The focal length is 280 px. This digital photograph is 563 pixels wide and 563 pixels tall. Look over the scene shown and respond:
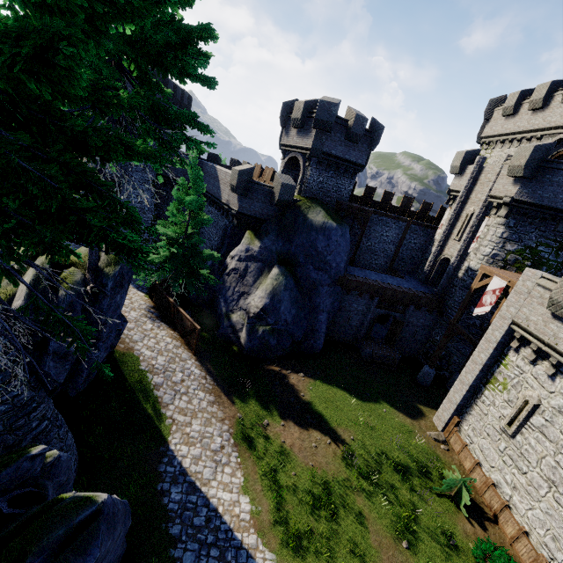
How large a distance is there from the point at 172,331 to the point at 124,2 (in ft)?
53.6

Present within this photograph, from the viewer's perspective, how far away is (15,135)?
3465 millimetres

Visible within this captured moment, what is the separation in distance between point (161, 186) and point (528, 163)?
32624mm

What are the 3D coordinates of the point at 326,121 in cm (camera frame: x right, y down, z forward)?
(322, -1134, 2000)

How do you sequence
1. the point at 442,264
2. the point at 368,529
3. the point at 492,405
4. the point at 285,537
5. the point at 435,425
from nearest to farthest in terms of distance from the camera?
1. the point at 285,537
2. the point at 368,529
3. the point at 492,405
4. the point at 435,425
5. the point at 442,264

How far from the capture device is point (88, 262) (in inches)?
342

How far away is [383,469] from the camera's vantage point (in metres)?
14.2

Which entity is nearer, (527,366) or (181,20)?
(181,20)

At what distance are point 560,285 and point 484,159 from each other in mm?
14821

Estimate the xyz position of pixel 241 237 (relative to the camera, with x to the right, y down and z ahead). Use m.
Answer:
(-3.31, -3.60, 23.25)

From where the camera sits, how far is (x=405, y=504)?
42.5 ft

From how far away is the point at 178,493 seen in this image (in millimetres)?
11047

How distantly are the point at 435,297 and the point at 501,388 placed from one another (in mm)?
9344

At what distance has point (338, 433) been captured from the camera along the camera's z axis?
1546cm

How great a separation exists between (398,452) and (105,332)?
15.5 m

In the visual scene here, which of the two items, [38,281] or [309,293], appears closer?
[38,281]

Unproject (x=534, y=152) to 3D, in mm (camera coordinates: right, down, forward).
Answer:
(15512, -7904, 17266)

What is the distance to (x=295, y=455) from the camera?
45.3ft

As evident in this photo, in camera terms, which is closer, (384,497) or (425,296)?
(384,497)

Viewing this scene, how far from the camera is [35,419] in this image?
331 inches

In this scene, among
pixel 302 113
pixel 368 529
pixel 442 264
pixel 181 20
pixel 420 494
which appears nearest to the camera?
pixel 181 20

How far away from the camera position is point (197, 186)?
18109 mm

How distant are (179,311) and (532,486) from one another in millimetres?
19248
